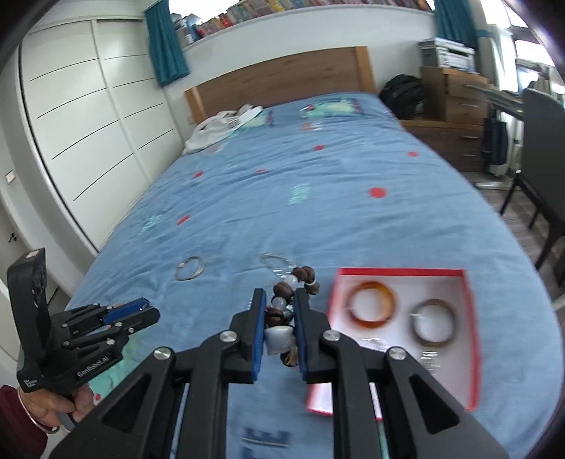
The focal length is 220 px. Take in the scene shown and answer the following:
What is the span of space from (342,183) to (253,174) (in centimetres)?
31.4

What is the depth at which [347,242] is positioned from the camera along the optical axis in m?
0.385

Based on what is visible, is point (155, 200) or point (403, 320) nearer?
point (403, 320)

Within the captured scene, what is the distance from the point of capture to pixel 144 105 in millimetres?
1297

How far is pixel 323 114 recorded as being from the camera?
1.117 m

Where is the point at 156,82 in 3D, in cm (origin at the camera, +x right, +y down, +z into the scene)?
(-115.2, -144.3, 138.3)

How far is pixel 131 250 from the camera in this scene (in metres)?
0.577

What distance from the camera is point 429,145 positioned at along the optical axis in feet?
3.946

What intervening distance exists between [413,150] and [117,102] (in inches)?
72.54

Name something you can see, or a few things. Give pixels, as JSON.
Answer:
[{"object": "wardrobe", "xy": [78, 116]}, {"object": "red box", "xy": [470, 317]}]

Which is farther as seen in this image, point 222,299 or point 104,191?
point 104,191

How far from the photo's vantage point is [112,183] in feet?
3.529

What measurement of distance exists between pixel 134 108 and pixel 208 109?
66.6cm

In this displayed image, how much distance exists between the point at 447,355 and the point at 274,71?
1.844 meters

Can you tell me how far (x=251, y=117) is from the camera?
1286 millimetres

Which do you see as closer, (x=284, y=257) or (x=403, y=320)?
(x=403, y=320)

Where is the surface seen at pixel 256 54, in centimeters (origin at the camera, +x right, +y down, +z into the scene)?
(-18.5, -145.6, 125.8)

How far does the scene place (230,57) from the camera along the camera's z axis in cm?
128.6
